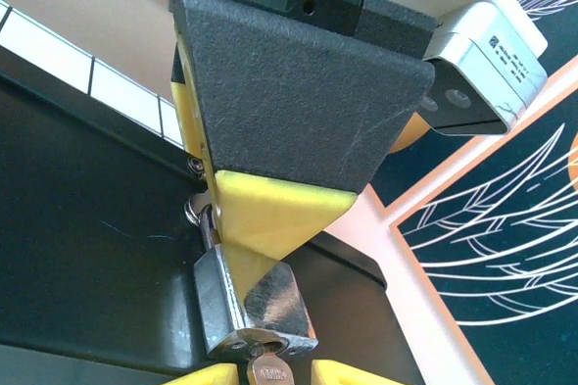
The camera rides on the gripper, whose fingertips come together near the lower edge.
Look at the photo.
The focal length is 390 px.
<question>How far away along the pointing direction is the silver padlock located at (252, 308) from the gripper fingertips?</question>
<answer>8mm along the approach axis.</answer>
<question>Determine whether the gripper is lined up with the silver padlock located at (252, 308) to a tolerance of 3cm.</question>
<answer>Yes.</answer>
